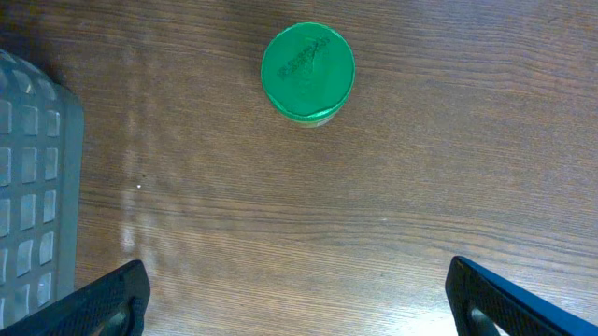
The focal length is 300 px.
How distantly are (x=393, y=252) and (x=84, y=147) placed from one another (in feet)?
1.081

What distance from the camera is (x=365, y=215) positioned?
0.981 ft

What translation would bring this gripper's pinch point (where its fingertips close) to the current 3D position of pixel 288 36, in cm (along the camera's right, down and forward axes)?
(-0.7, -12.5, 11.4)

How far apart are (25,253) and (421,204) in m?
0.340

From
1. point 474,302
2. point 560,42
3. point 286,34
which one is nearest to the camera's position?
point 474,302

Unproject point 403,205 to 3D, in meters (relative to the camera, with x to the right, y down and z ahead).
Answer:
(0.102, 0.037, 0.297)

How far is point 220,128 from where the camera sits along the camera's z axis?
0.301 m

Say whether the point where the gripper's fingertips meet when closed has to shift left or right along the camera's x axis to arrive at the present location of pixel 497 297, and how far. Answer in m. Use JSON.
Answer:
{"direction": "right", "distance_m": 0.047}

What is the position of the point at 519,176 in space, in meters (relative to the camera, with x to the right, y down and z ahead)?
(0.214, 0.008, 0.292)

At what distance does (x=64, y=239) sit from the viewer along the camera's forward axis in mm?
290

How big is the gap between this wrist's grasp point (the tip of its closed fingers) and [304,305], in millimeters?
236

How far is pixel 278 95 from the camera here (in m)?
0.210

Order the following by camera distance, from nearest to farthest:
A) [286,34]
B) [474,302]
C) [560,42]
[474,302]
[286,34]
[560,42]

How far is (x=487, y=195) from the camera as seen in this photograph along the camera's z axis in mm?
294

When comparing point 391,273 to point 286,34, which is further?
point 391,273

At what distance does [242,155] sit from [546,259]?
0.315m

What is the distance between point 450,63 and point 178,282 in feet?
1.139

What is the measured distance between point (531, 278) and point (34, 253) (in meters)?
0.448

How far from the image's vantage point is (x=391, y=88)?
0.292 meters

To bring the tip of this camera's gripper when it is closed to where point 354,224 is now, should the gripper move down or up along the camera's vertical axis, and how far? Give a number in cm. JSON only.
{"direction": "down", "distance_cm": 2.2}

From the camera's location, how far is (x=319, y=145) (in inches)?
11.72

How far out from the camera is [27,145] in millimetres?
227

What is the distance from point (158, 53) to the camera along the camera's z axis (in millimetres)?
299

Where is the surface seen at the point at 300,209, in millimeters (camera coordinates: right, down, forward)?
(1, 41, 301)

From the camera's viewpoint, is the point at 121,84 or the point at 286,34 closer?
the point at 286,34

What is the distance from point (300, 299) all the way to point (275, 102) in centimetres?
20.3

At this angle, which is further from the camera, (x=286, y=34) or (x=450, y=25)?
(x=450, y=25)
